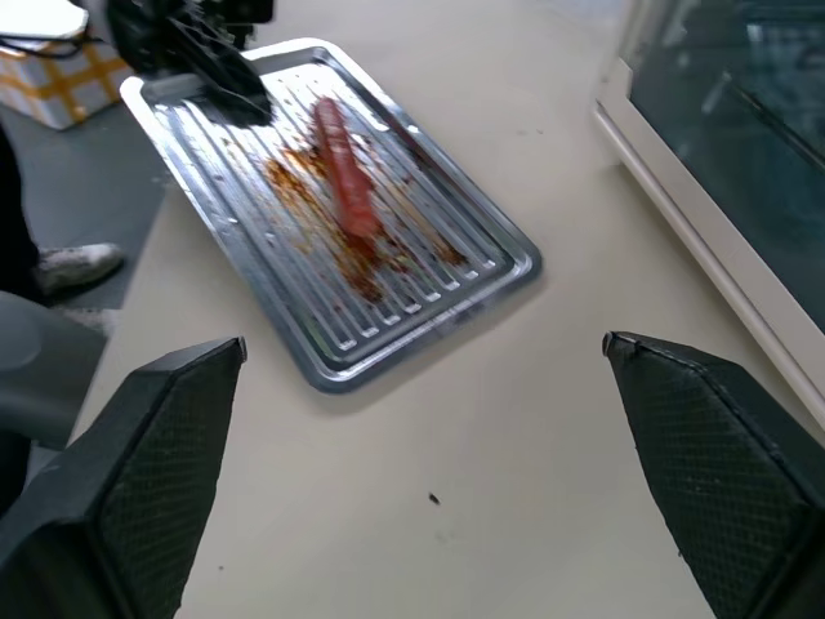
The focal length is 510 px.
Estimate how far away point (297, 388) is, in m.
0.226
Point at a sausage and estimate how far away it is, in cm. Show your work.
Location: (348, 179)
Opposite edges: (326, 174), (357, 166)
Apparent span = √((357 - 326)² + (174 - 166)²) = 32 px
Physical span ≈ 1.8 cm
Depth = focal length × physical span / apparent span = 510 × 1.8 / 32 = 28.7 cm
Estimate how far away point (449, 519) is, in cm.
18.7
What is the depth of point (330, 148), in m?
0.296
